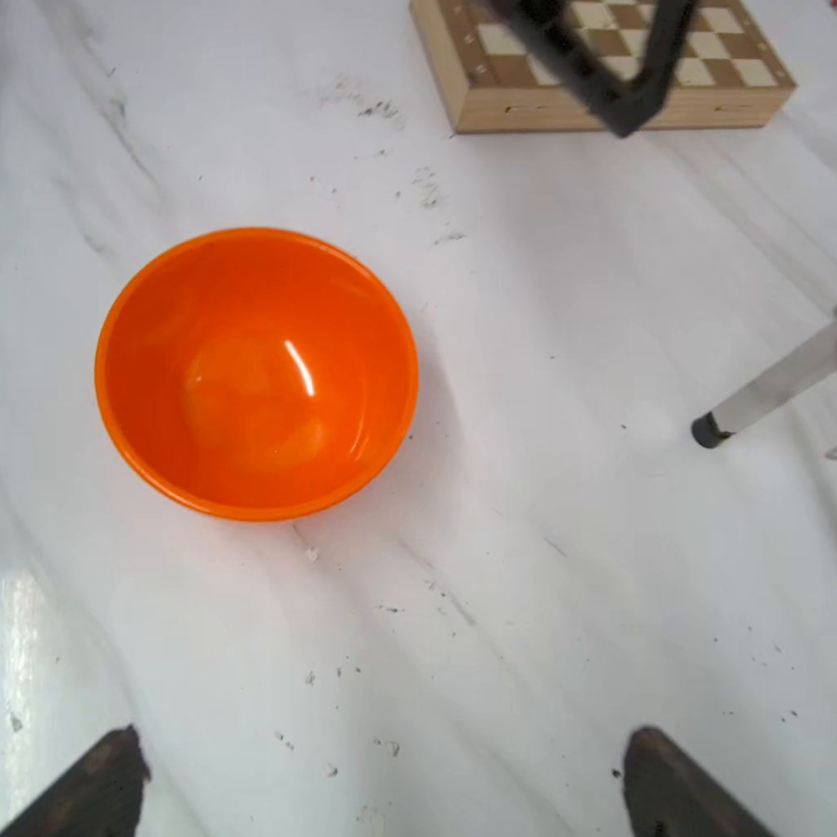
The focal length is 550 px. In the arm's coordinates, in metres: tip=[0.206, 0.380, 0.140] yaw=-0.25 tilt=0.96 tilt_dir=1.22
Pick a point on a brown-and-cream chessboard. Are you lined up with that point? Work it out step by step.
Brown-and-cream chessboard: at (734, 84)
Where the gripper would land if it went straight down: (335, 765)
Offset right in the image ≈ 0.237 m
Offset up in the image ≈ 0.364 m
Image right, in the arm's axes = (cos(yaw), sin(yaw)) = (cos(-0.25), sin(-0.25)) = (0.969, -0.247)
Image up, in the arm's axes = (-sin(yaw), cos(yaw)) = (0.247, 0.969)
Move = offset right × image right + offset up × image up = 0.237 × (0.969, -0.247) + 0.364 × (0.247, 0.969) = (0.320, 0.294) m
New position = tip + move = (0.206, 0.380) + (0.320, 0.294) = (0.526, 0.674) m
Length of the move = √(0.320² + 0.294²) = 0.435 m
Lined up (within 0.02 m)? 0.435 ≥ 0.02, so no
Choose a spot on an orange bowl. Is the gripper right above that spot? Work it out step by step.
Orange bowl: at (259, 364)
Where the gripper would land if it went straight down: (335, 765)
Offset right in the image ≈ -0.042 m
Offset up in the image ≈ 0.140 m
Image right, in the arm's axes = (cos(yaw), sin(yaw)) = (cos(-0.25), sin(-0.25)) = (0.969, -0.247)
Image up, in the arm's axes = (-sin(yaw), cos(yaw)) = (0.247, 0.969)
Move = offset right × image right + offset up × image up = -0.042 × (0.969, -0.247) + 0.140 × (0.247, 0.969) = (-0.006, 0.146) m
New position = tip + move = (0.206, 0.380) + (-0.006, 0.146) = (0.200, 0.526) m
Length of the move = √((-0.006)² + 0.146²) = 0.146 m
Lined up (within 0.02 m)? 0.146 ≥ 0.02, so no
